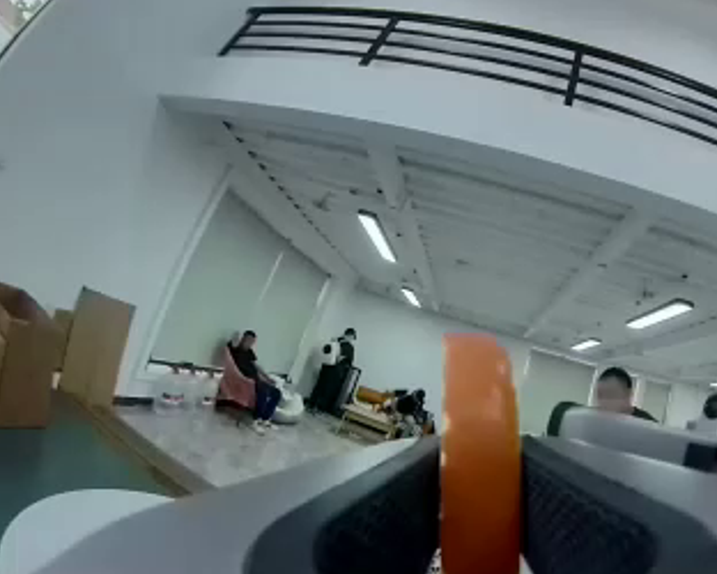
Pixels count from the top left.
- I want to know how far the surface at 633,345 is from the camera.
a) 979cm
b) 216cm
c) 460cm
d) 101cm
- c
- I want to know how far the surface at 251,361 is from the camera.
a) 213cm
b) 465cm
- b
- I want to know how far the surface at 203,474 is from the camera.
a) 488cm
b) 271cm
- b
- I want to know how far the surface at 302,448 is from the camera.
a) 421cm
b) 256cm
- a
